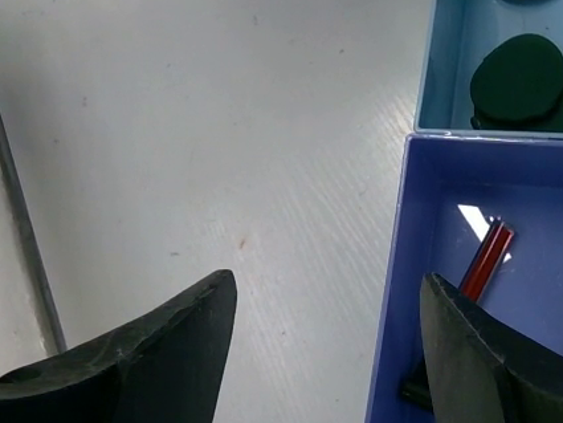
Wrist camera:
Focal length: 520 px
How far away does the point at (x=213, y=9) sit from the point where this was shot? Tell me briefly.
The distance from the camera to the point at (x=213, y=9) is 16.0 in.
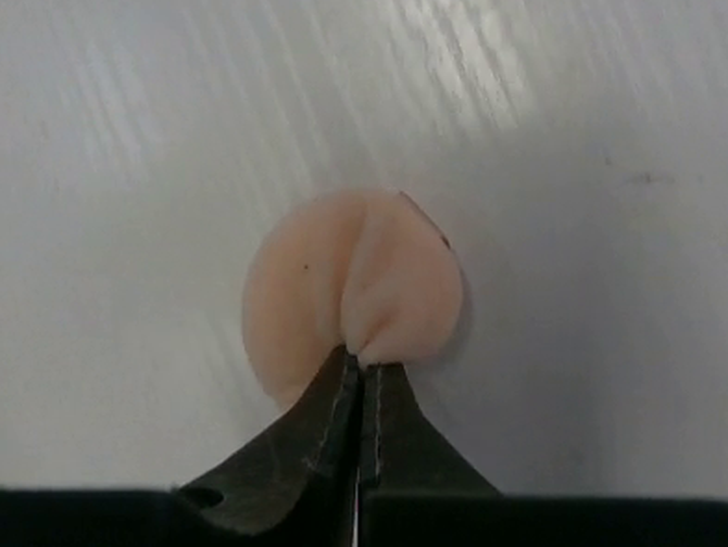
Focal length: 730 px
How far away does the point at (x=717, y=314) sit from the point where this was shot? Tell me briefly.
The distance from the camera to the point at (x=717, y=314) is 5.5 in.
